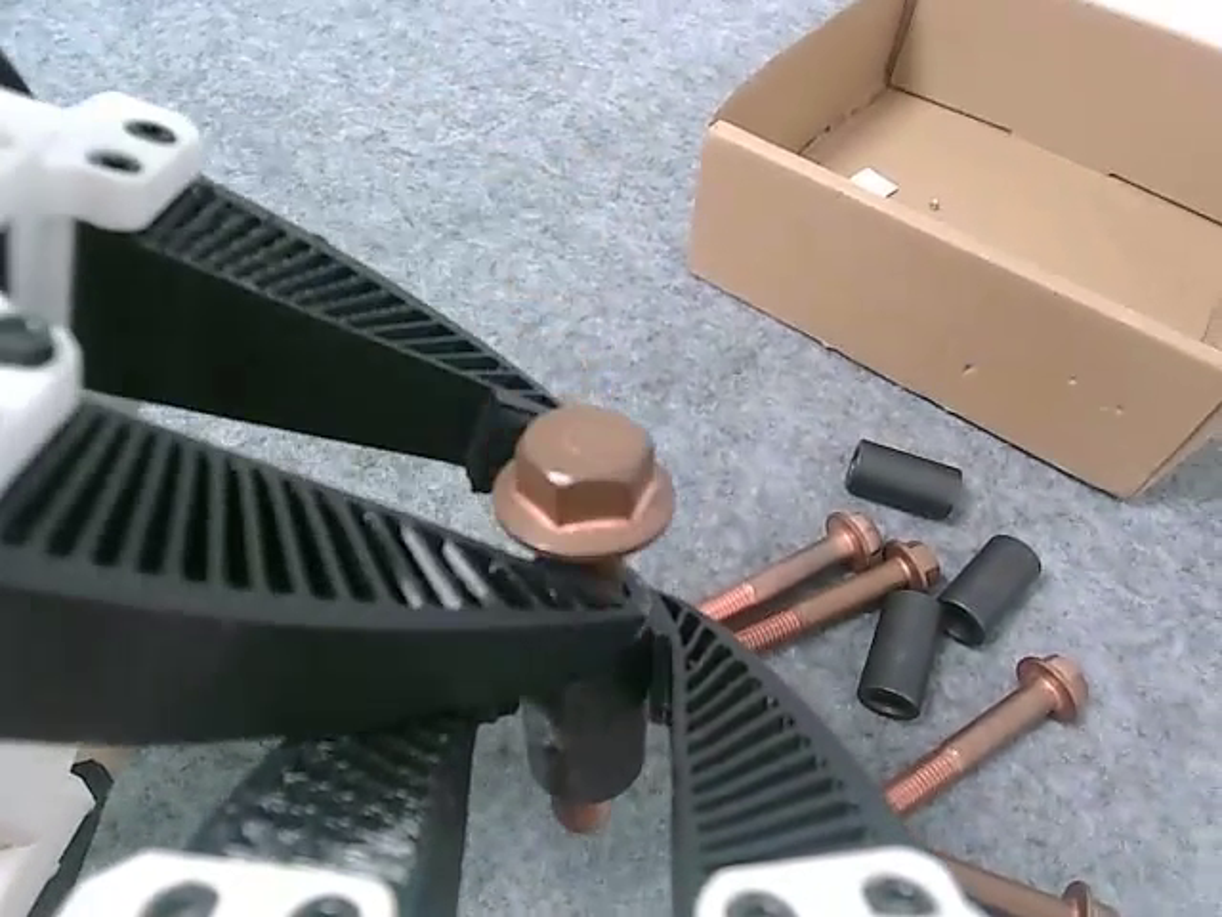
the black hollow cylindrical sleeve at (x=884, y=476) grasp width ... 18 millimetres
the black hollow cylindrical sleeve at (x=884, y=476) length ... 35 millimetres
